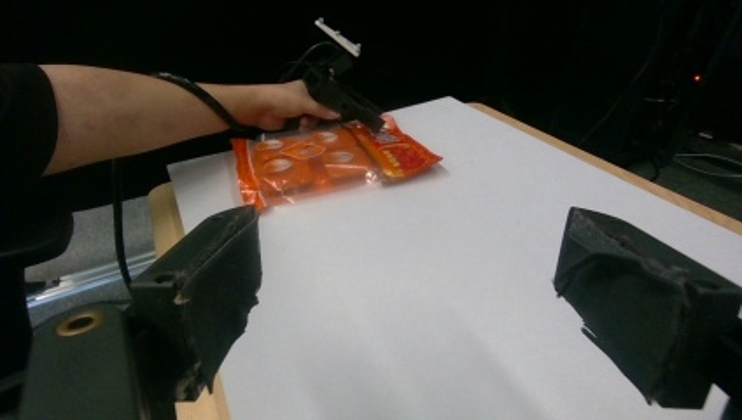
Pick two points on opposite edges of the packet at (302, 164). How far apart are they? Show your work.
Actual size ~ 24.7 cm
Endpoints: (238, 175), (420, 145)
Size in the image = sqrt((420 - 238)**2 + (175 - 145)**2) = 184 px
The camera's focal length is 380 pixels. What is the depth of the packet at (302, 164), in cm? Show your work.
Depth = focal length * actual size / size in the image = 380 * 24.7 / 184 = 51.0 cm
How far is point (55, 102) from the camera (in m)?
0.344
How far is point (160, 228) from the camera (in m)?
0.444
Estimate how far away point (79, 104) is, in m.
0.362
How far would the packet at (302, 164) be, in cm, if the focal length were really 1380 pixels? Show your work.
Depth = focal length * actual size / size in the image = 1380 * 24.7 / 184 = 185.2 cm
